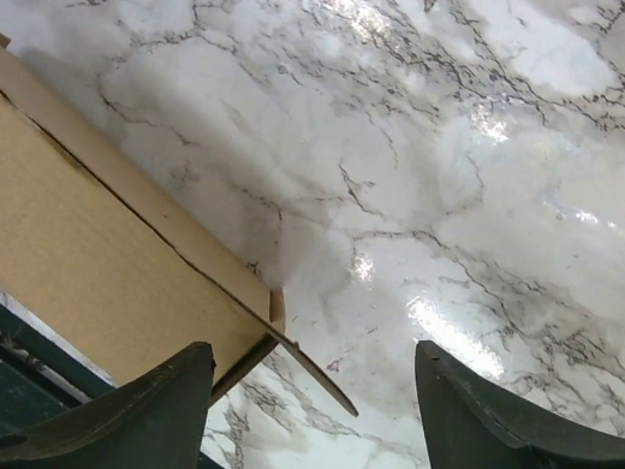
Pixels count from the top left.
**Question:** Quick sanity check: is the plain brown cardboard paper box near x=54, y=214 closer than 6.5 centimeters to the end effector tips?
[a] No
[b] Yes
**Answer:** [a] No

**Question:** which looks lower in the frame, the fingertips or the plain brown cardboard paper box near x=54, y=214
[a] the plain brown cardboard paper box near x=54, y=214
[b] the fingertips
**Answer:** [b] the fingertips

